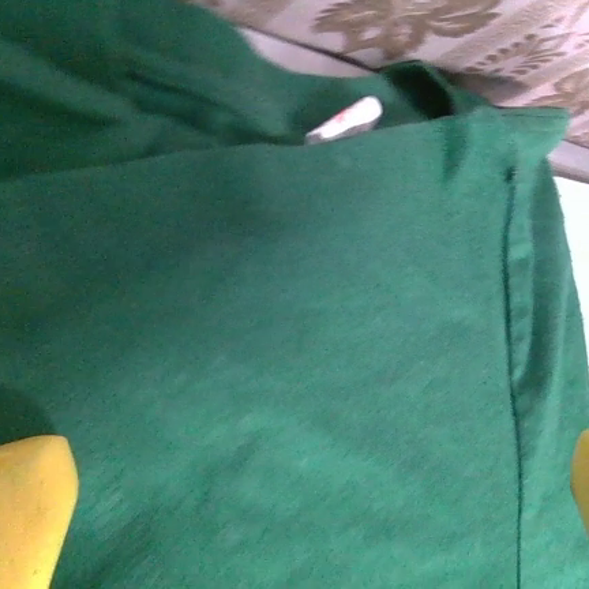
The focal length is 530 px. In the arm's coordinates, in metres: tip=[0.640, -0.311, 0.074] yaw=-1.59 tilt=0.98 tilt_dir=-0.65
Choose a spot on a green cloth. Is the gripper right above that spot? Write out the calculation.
Green cloth: at (303, 357)
Spot straight below the gripper: (206, 448)
Offset right in the image ≈ 0.029 m
Offset up in the image ≈ 0.023 m
Image right, in the arm's axes = (cos(yaw), sin(yaw)) = (cos(-1.59), sin(-1.59)) = (-0.019, -1.000)
Image up, in the arm's axes = (-sin(yaw), cos(yaw)) = (1.000, -0.019)
Move = offset right × image right + offset up × image up = 0.029 × (-0.019, -1.000) + 0.023 × (1.000, -0.019) = (0.022, -0.029) m
Goal = tip + move = (0.640, -0.311) + (0.022, -0.029) = (0.662, -0.340) m
Distance to move = √(0.022² + (-0.029)²) = 0.036 m
Lined up (within 0.02 m)? 0.036 ≥ 0.02, so no
